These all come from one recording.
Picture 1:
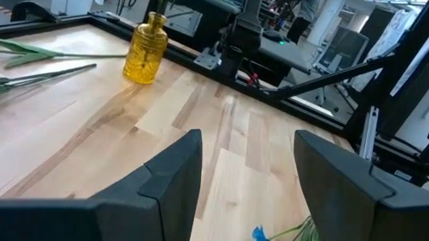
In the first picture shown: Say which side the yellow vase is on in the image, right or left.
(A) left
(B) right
A
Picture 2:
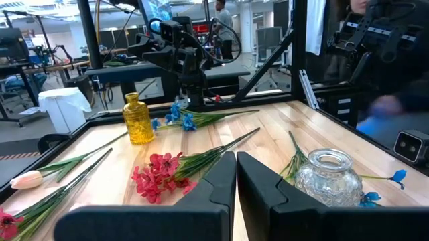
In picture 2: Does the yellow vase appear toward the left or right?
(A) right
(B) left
B
